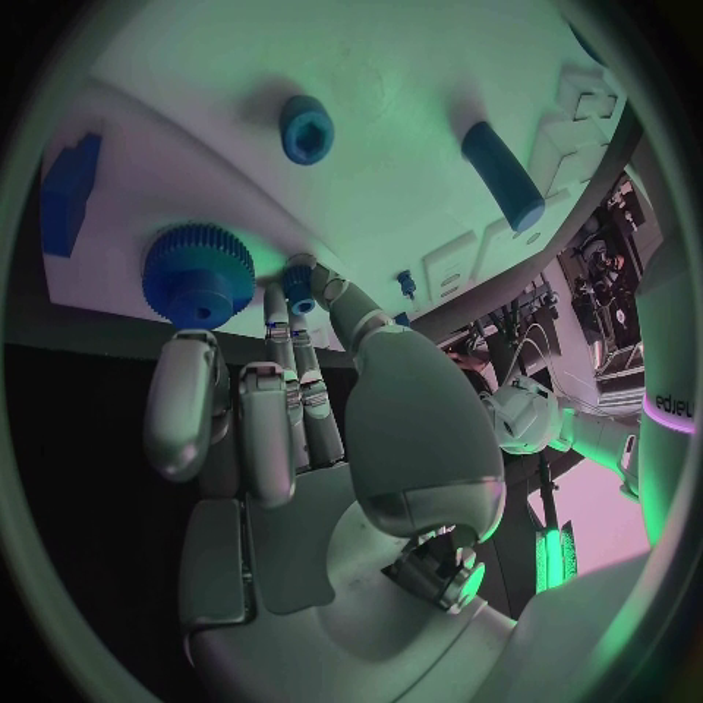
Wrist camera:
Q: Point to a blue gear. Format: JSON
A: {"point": [198, 276]}
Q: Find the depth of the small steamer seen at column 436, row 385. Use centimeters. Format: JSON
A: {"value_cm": null}
